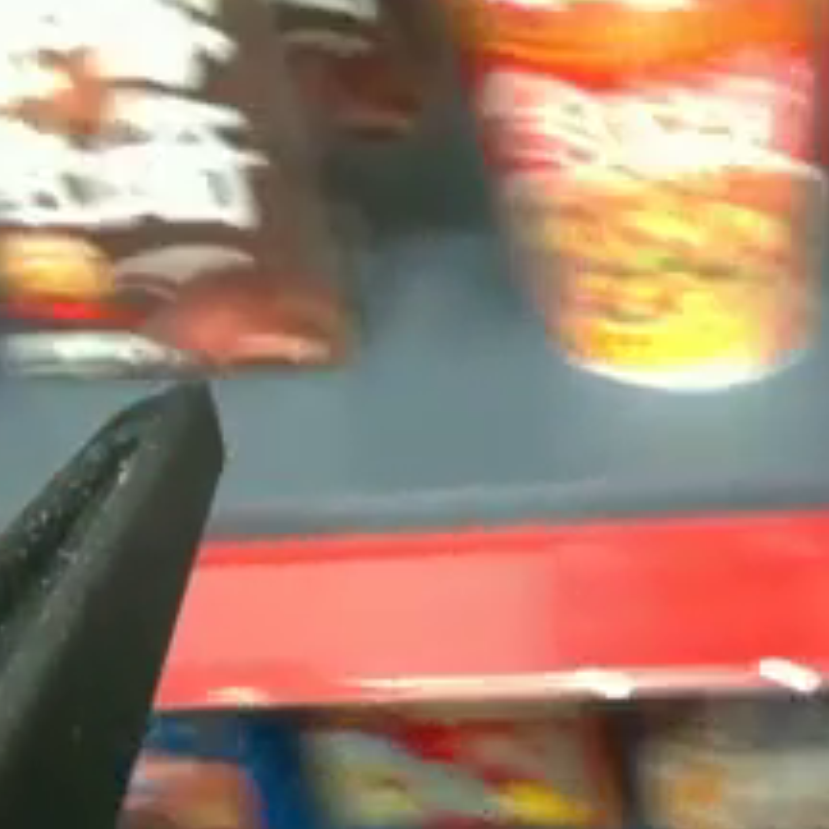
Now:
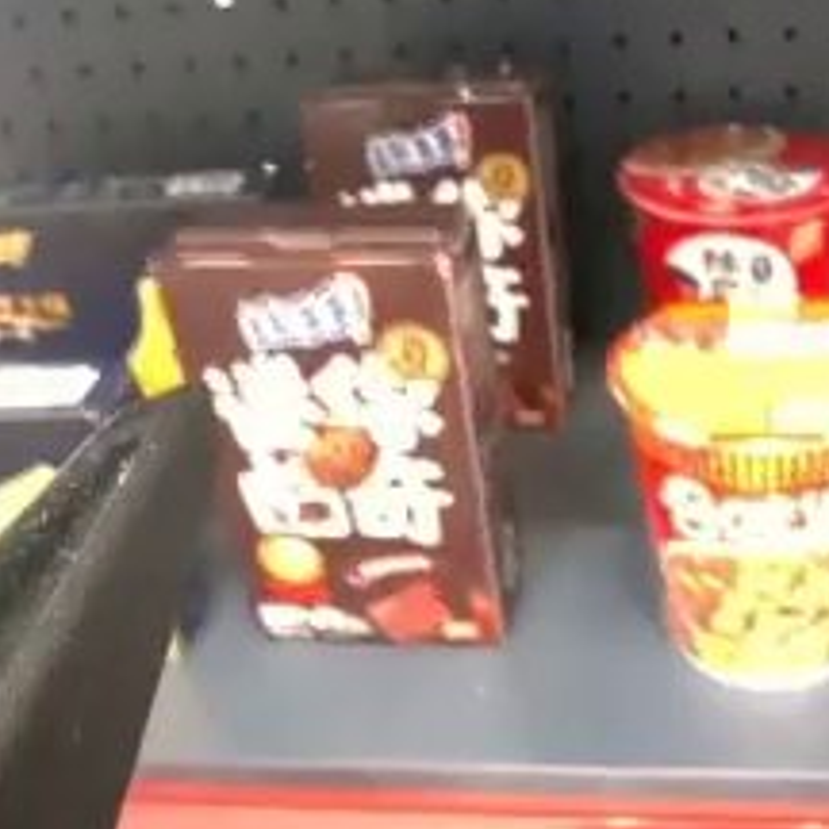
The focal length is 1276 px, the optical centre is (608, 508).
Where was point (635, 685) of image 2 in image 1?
[530, 397]
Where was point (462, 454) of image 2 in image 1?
[270, 93]
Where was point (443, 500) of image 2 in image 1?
[252, 162]
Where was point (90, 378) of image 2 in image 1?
out of view
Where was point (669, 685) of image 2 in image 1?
[569, 395]
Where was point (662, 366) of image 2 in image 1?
out of view
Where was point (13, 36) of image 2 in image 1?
out of view
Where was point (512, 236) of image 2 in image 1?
out of view
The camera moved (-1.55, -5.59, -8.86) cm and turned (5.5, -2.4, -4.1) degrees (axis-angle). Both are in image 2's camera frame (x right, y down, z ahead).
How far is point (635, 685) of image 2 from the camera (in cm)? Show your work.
In image 1: (530, 397)
Lens distortion: small
Corrected for the turn = (530, 397) rotated by (-5.5, 2.4, 4.1) degrees = (587, 516)
Disparity in y = 516 - 685 = -169 px
Pixels from centre = 516 - 508 = 8 px
Depth = (focal length × move down - pixels from centre × move ahead) / disparity = (1276 × (-5.59) - 8 × (-8.86)) / (-169) = (-7132.84 - (-70.88)) / (-169) = -7061.96 / (-169) = 41.8 cm
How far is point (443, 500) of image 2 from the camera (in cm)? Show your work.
In image 1: (252, 162)
Lens distortion: small
Corrected for the turn = (252, 162) rotated by (-5.5, 2.4, 4.1) degrees = (336, 272)
Disparity in y = 272 - 500 = -228 px
Pixels from centre = 272 - 508 = -236 px
Depth = (focal length × move down - pixels from centre × move ahead) / disparity = (1276 × (-5.59) - (-236) × (-8.86)) / (-228) = (-7132.84 - 2090.96) / (-228) = -9223.8 / (-228) = 40.5 cm
